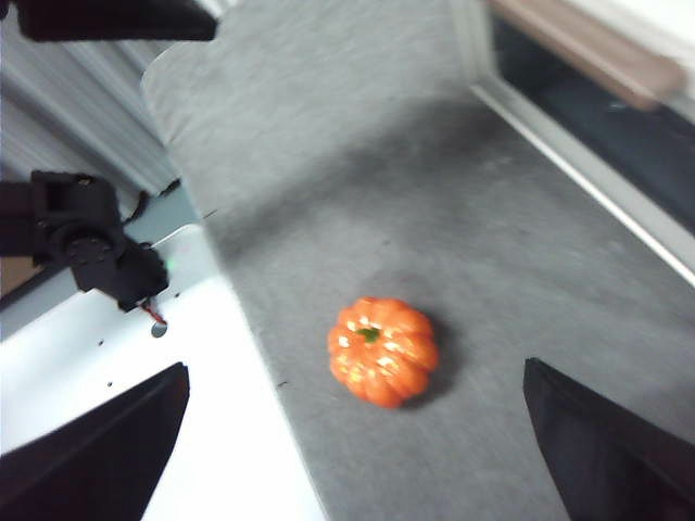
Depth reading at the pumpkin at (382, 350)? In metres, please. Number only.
0.360

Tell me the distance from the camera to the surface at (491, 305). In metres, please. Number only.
0.401

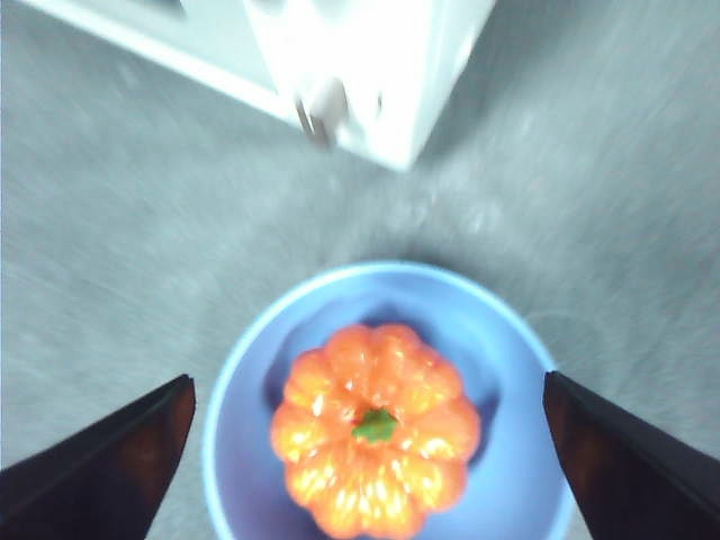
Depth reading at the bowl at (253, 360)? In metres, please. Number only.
0.204

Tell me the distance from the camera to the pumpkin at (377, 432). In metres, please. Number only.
0.183

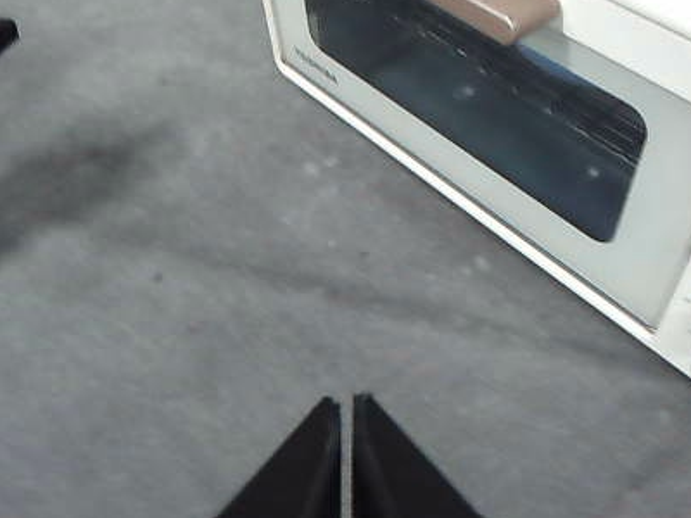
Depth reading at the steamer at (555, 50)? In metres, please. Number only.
0.312

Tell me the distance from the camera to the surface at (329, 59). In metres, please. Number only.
0.487

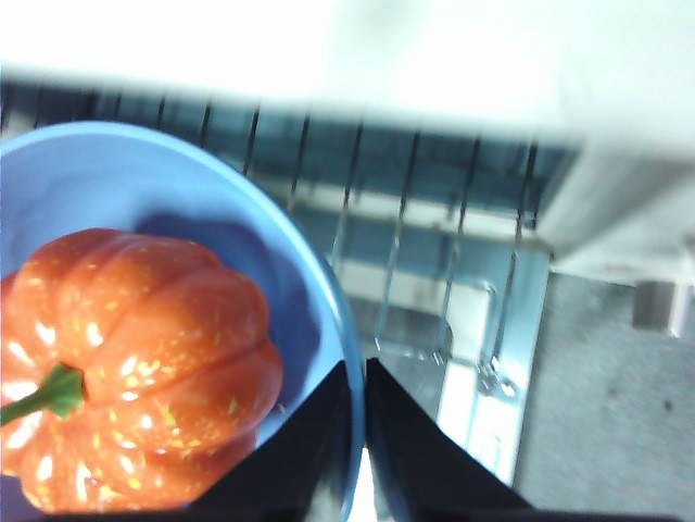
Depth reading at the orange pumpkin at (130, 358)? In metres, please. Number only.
0.108

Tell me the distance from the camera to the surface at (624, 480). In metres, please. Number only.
0.228

